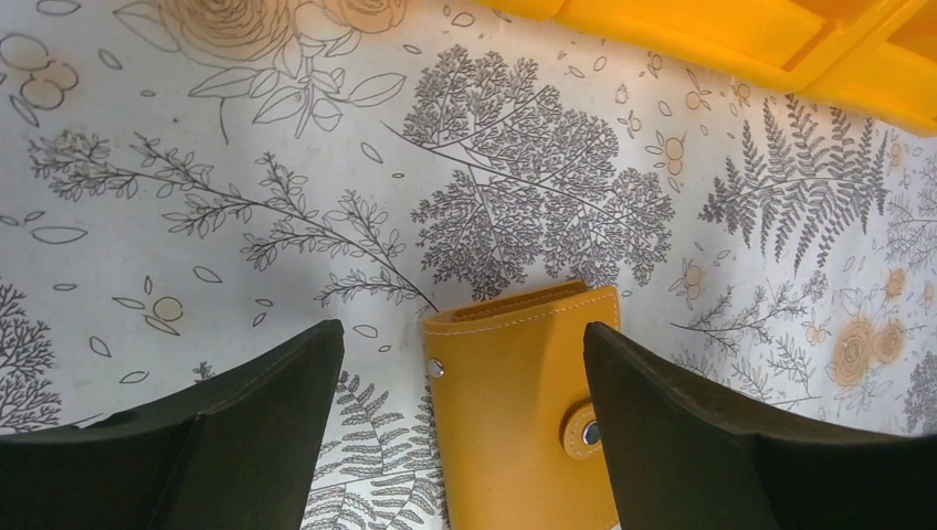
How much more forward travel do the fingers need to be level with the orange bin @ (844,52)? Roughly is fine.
10 cm more.
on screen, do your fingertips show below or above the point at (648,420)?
The fingertips appear above the point at (648,420) in the frame.
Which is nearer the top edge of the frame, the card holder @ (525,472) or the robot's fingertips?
The robot's fingertips are closer to the top edge than the card holder @ (525,472).
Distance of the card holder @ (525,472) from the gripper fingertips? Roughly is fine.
I'd put it at 6 cm.
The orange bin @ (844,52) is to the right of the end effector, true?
Yep
